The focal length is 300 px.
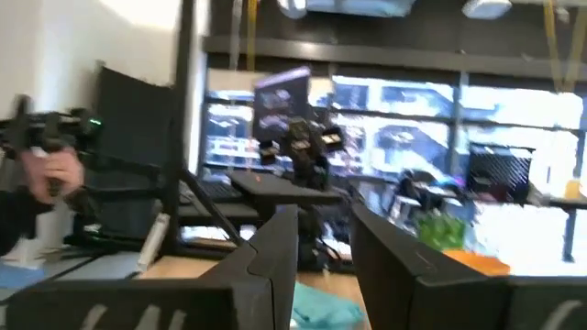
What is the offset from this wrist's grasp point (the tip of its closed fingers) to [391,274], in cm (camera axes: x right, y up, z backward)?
(1.1, -0.7, 3.8)

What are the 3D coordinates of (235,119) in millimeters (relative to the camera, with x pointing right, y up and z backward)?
(-864, 617, -3964)

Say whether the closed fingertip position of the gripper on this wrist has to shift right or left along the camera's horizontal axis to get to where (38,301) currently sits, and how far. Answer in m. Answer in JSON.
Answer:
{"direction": "left", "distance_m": 0.041}

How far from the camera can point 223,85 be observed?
419.1cm

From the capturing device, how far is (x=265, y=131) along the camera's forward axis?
5.016ft

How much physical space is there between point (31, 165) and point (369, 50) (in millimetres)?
4108

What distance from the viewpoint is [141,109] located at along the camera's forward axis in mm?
3364

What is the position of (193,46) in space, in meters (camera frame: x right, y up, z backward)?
(-0.271, 0.305, -0.757)

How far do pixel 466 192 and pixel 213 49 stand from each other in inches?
145.60

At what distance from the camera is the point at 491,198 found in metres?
2.33

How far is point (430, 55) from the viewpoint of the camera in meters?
4.02

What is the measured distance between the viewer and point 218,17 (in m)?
4.22

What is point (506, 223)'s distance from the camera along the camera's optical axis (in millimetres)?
3556

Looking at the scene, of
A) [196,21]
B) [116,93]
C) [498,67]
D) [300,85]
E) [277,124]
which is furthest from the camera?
[498,67]

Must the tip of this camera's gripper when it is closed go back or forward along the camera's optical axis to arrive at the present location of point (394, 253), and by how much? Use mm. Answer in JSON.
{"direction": "back", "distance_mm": 40}

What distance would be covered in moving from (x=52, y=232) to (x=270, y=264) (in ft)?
11.34

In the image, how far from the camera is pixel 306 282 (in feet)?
2.27

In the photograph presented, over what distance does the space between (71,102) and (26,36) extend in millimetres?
584

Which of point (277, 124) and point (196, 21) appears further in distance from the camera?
point (277, 124)

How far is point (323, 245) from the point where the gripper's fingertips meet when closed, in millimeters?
724

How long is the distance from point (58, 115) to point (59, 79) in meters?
2.74

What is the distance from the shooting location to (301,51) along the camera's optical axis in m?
4.16

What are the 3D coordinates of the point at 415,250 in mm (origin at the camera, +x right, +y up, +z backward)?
(27, -20, -71)

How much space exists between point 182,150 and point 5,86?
2.61m

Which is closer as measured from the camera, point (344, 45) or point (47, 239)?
point (47, 239)

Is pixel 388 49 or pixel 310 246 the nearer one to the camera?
pixel 310 246

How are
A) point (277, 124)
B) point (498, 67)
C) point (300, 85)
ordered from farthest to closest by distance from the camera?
1. point (498, 67)
2. point (277, 124)
3. point (300, 85)
